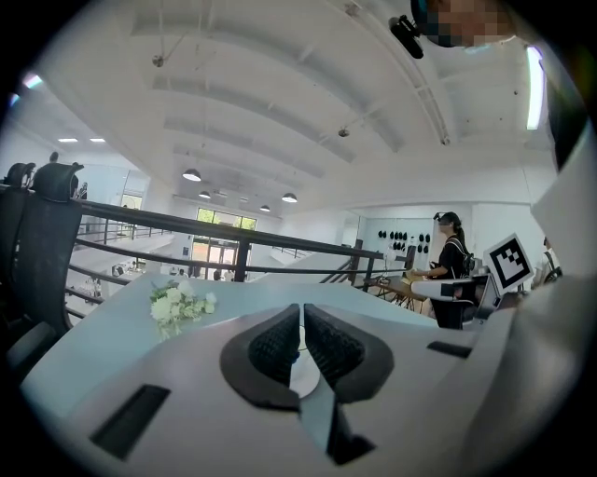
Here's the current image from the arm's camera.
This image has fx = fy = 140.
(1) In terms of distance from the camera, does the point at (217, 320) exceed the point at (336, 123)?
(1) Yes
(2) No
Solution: (2) No
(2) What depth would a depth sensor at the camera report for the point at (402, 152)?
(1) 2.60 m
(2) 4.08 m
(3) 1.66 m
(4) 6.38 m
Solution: (1) 2.60 m
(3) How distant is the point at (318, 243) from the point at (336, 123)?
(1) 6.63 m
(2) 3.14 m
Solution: (2) 3.14 m
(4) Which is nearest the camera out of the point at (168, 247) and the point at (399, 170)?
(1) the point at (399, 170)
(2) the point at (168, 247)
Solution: (1) the point at (399, 170)
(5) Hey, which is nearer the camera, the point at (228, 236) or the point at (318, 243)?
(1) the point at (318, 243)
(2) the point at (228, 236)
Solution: (2) the point at (228, 236)
